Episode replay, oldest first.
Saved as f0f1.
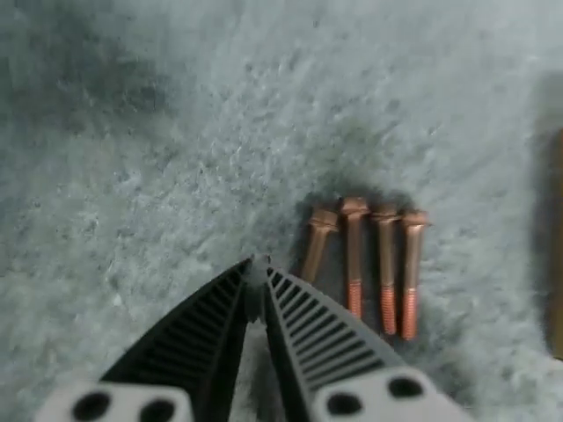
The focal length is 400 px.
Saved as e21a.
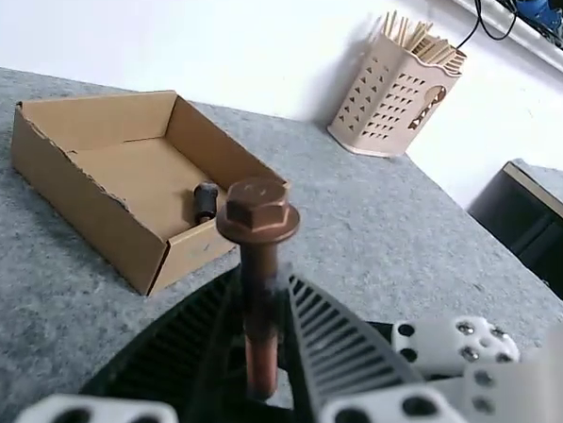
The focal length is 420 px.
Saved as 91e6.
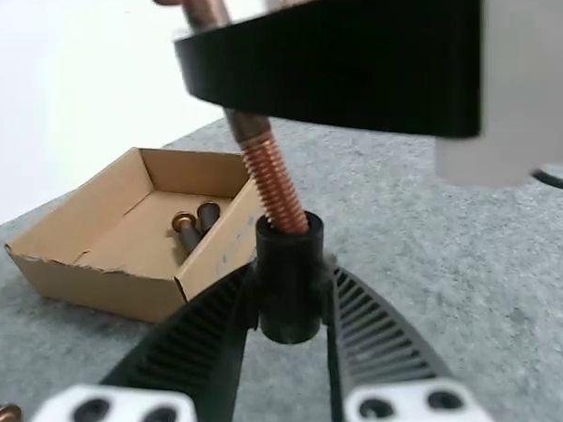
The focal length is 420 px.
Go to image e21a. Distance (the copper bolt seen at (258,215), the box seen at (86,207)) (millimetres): 214
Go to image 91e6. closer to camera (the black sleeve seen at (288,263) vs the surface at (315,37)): surface at (315,37)
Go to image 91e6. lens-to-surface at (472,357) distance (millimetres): 229
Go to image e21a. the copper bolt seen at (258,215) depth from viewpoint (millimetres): 98
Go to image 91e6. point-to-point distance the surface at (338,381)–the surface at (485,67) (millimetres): 61
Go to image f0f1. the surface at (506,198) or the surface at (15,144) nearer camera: surface at (15,144)
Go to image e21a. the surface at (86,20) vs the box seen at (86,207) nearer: box seen at (86,207)
